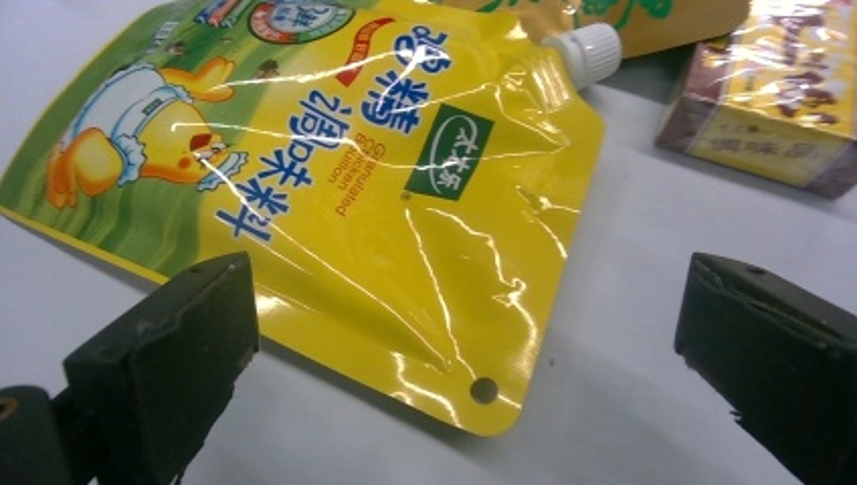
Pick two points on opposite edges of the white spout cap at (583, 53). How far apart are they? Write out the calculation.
Physical size ≈ 2.0 cm
Opposite edges: (577, 28), (592, 83)
Size in pixels = √((592 − 577)² + (83 − 28)²) = 57 px
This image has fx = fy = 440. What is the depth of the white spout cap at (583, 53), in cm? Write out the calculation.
Distance = focal length × physical size / size in pixels = 440 × 2.0 / 57 = 15.4 cm
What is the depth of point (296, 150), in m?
0.144
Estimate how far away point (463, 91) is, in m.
0.150
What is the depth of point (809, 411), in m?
0.063
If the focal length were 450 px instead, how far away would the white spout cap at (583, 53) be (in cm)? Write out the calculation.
Distance = focal length × physical size / size in pixels = 450 × 2.0 / 57 = 15.8 cm
